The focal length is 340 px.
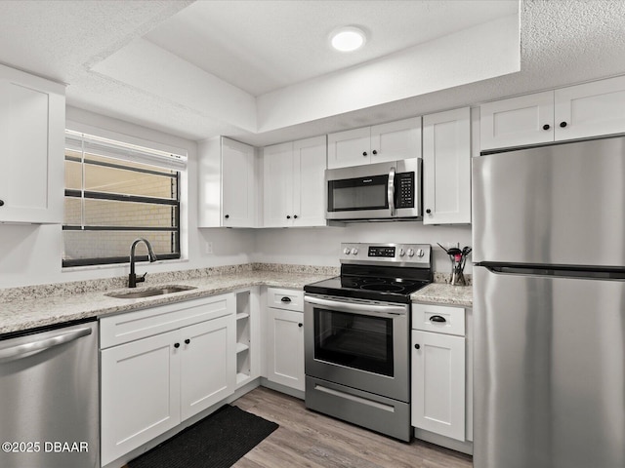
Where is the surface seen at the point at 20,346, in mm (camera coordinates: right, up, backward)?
(-1260, -488, -1460)

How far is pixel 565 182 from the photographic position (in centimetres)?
146

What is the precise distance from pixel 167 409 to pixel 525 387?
2008mm

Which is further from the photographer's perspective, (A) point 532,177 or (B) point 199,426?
(B) point 199,426

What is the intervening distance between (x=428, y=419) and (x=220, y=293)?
1.63 meters

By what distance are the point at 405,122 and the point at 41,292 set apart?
8.82 feet

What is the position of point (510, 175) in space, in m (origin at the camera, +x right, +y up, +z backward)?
(0.94, 0.28, -1.60)

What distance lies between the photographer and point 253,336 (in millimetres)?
2840

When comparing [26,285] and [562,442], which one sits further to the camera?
[26,285]

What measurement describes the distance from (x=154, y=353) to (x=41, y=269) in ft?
2.92

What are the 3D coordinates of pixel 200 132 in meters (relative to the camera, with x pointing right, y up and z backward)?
(-0.93, 0.85, -2.82)

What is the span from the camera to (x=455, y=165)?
2340mm

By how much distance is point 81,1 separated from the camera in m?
1.29

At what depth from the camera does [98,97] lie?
2117mm

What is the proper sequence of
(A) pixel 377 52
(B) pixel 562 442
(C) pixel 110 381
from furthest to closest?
(A) pixel 377 52, (C) pixel 110 381, (B) pixel 562 442

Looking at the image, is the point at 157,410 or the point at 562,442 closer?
the point at 562,442

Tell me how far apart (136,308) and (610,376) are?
230cm

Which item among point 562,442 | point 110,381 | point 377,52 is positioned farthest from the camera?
point 377,52

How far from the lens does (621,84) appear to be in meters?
1.85

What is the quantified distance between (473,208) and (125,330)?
1993 millimetres

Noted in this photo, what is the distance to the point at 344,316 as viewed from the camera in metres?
2.37

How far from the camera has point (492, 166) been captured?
5.41ft

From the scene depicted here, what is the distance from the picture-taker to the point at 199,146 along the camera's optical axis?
3098 millimetres
